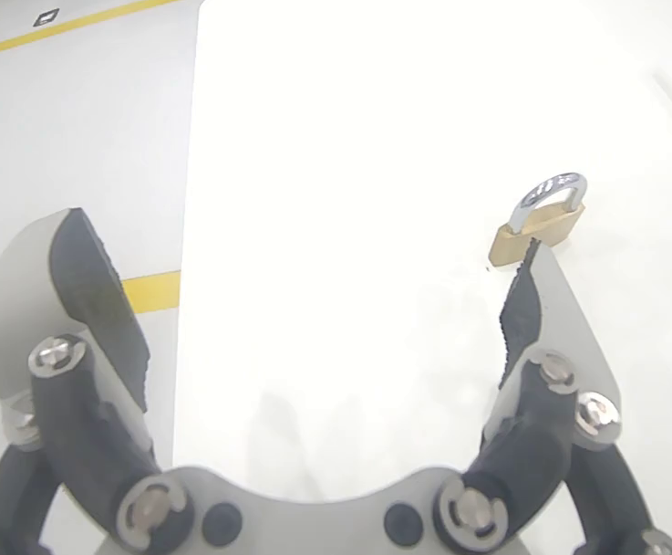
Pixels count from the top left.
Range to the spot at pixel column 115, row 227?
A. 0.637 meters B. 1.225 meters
B
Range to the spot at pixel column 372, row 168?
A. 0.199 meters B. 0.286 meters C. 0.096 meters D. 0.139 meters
B
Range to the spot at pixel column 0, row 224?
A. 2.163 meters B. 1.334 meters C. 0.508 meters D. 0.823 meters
B
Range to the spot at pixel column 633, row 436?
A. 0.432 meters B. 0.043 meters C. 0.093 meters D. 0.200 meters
D
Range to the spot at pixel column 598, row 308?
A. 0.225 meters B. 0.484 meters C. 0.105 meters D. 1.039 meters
A
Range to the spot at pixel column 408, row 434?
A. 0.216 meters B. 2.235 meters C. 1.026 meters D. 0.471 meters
A
